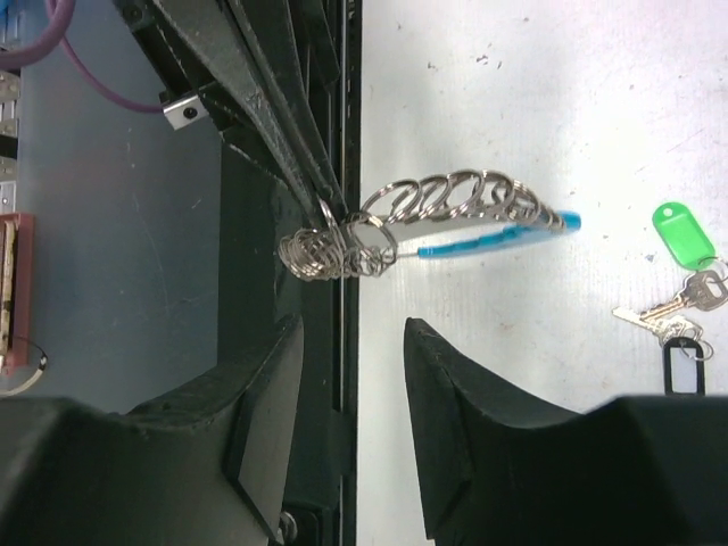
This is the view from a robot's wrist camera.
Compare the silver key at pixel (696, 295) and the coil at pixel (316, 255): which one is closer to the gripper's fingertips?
The coil.
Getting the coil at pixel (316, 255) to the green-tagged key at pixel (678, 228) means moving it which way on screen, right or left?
Right.
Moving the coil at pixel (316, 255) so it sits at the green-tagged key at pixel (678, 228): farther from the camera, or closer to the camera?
Farther.
